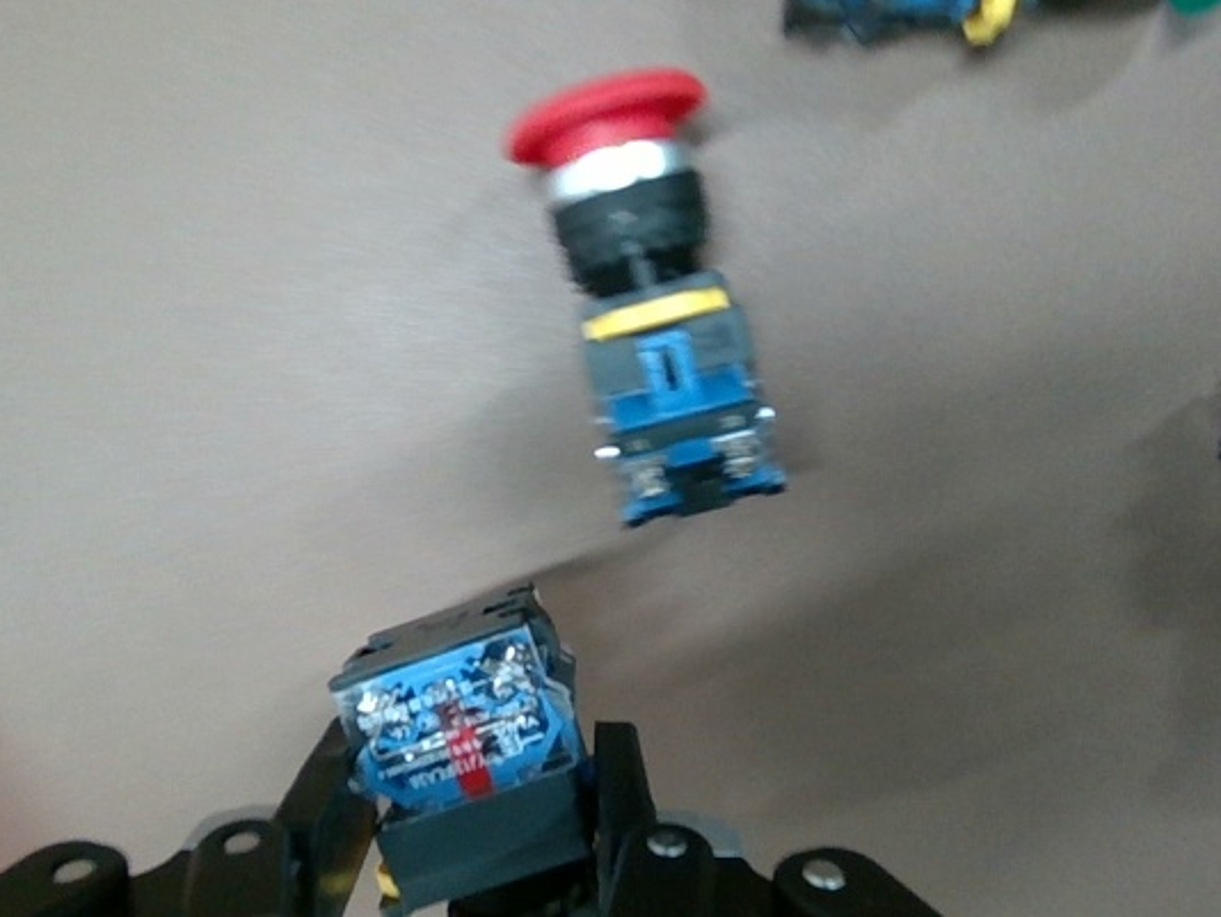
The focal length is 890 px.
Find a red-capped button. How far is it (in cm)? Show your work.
Location: (627, 106)
Edge pixels: (506, 142), (705, 88)
Apparent span = √((705 - 506)² + (142 - 88)²) = 206 px
Physical span ≈ 3.6 cm
Depth = focal length × physical span / apparent span = 890 × 3.6 / 206 = 15.6 cm
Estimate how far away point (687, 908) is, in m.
0.100
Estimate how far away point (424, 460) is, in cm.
19.6
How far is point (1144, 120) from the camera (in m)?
0.174
